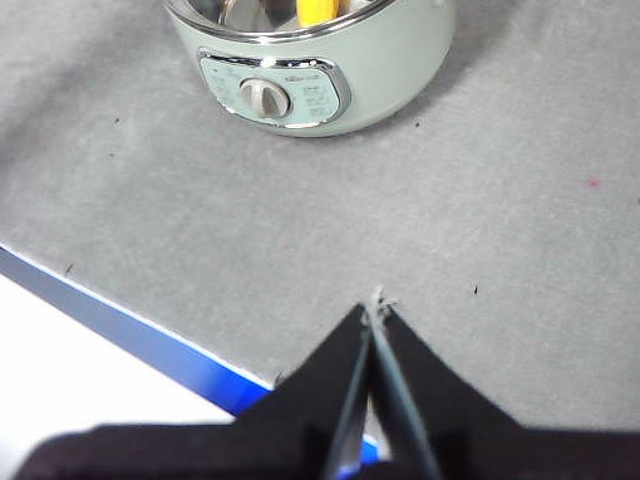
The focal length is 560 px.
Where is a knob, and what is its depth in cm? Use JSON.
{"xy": [269, 101], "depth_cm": 44.0}
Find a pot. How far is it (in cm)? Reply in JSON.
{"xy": [330, 77], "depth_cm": 42.7}
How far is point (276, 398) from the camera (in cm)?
8.6
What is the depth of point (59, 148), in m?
0.56
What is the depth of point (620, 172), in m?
0.46
